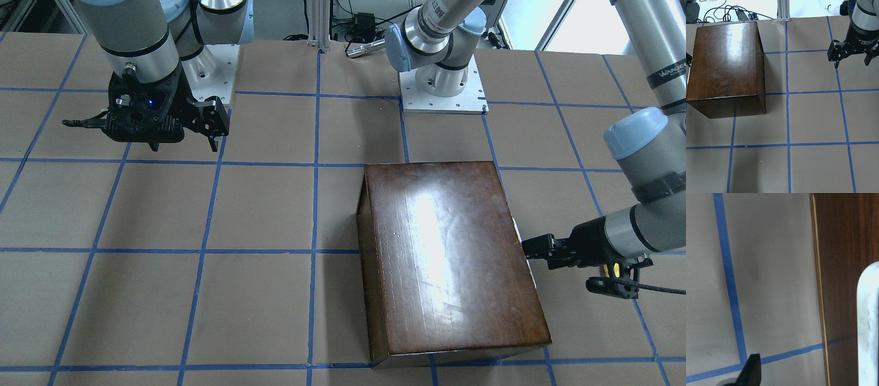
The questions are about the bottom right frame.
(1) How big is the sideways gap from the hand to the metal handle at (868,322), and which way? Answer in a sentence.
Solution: The side-to-side move that centers the gripper on the metal handle at (868,322) is 1.2 inches to the right.
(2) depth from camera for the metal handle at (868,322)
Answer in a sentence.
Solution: Along the camera's viewing axis, the metal handle at (868,322) is 4.5 inches out.
